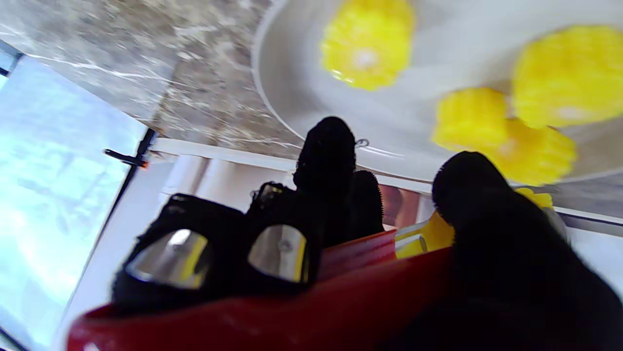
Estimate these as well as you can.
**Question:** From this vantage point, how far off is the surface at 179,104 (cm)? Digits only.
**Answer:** 40.2

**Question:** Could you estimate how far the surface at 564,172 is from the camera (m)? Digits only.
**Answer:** 0.185

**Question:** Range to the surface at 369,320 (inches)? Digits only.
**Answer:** 2.4

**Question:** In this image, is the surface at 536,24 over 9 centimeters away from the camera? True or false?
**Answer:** True.

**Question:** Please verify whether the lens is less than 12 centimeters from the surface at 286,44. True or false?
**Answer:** False.

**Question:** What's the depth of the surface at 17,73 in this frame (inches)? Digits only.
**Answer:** 80.0

